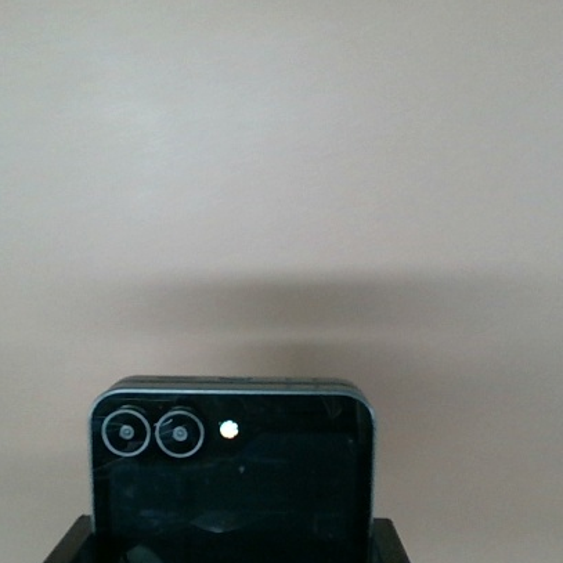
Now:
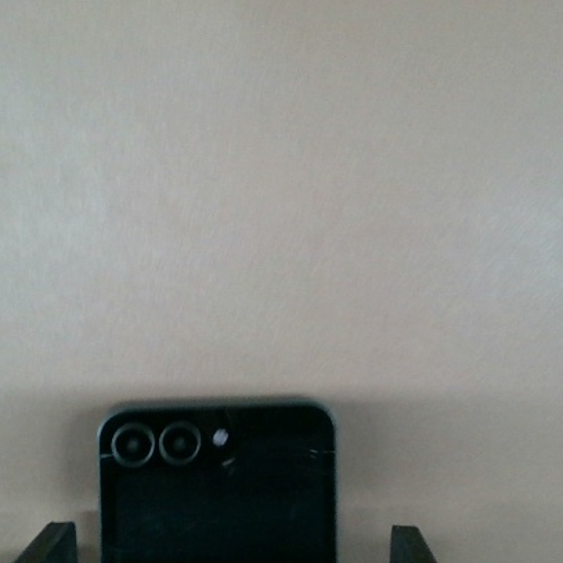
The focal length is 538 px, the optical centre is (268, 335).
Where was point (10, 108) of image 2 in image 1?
[482, 227]
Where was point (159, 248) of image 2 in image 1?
[554, 296]
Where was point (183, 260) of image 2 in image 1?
out of view
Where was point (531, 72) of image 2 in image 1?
out of view
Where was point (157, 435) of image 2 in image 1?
moved
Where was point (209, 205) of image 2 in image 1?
out of view
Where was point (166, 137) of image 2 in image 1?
out of view
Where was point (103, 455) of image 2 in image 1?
moved
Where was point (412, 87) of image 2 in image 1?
out of view
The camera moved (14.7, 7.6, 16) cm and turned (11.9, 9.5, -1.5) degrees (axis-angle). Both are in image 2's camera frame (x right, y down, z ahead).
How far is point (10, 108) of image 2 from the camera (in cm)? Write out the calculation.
Same point in image 1: (482, 227)
Lens distortion: small
Corrected for the turn = (482, 227) rotated by (-11.9, -9.5, 1.5) degrees = (382, 347)
Shift in x = 382 - 10 = 372 px
Pixels from centre = 382 - 268 = 114 px
Depth = (focal length * move right - pixels from centre * move ahead) / shift = (538 * 14.7 - 114 * 16) / 372 = (7908.6 - 1824) / 372 = 6084.6 / 372 = 16.4 cm
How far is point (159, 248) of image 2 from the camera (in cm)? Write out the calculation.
Same point in image 1: (554, 296)
Lens distortion: small
Corrected for the turn = (554, 296) rotated by (-11.9, -9.5, 1.5) degrees = (449, 413)
Shift in x = 449 - 159 = 290 px
Pixels from centre = 449 - 268 = 181 px
Depth = (focal length * move right - pixels from centre * move ahead) / shift = (538 * 14.7 - 181 * 16) / 290 = (7908.6 - 2896) / 290 = 5012.6 / 290 = 17.3 cm
